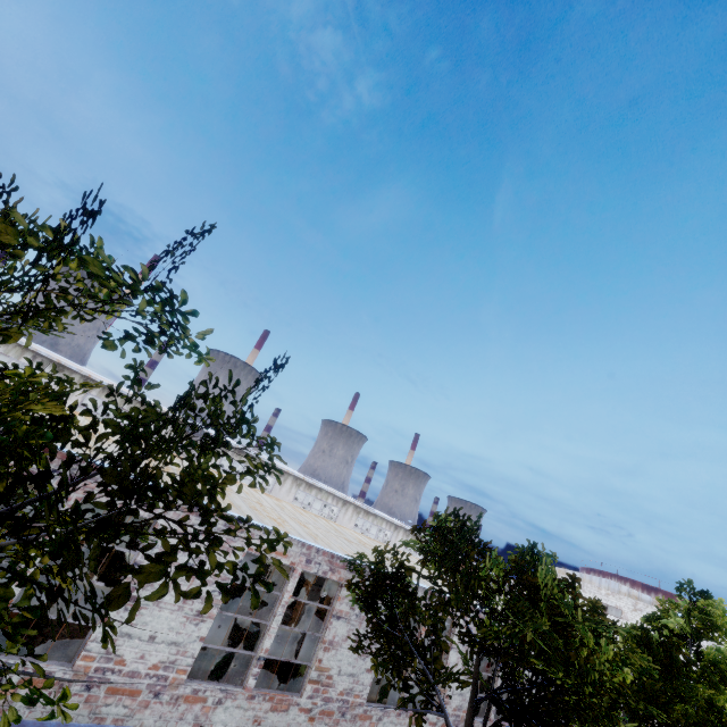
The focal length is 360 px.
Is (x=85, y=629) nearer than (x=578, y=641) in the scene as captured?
No

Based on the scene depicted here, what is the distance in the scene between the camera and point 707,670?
16266mm

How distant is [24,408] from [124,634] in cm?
936

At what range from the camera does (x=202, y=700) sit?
9.21 meters

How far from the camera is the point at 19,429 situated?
283 centimetres

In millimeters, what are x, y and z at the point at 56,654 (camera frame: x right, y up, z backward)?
(-8110, -7690, -9594)

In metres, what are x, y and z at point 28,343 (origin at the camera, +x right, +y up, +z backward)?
(-4.57, 0.27, -4.97)

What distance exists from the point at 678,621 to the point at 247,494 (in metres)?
21.3

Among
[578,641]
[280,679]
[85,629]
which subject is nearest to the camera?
[578,641]

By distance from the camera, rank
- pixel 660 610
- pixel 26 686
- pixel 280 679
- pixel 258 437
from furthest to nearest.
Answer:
pixel 660 610 → pixel 280 679 → pixel 258 437 → pixel 26 686

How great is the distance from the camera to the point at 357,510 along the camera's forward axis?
38.8 meters

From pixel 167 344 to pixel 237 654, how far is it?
12.1m

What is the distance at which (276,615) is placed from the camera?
10531 mm

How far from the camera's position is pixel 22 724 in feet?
19.3

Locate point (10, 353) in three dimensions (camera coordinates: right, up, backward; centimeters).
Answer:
(-2332, 64, -2403)

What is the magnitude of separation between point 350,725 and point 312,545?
6039 millimetres

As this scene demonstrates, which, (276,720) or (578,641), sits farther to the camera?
(276,720)

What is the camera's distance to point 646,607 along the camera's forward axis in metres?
42.6

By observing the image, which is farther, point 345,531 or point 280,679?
point 345,531

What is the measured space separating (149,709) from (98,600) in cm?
703

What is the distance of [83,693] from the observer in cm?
790

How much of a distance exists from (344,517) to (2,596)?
3758 cm

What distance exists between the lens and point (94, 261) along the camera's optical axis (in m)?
3.73
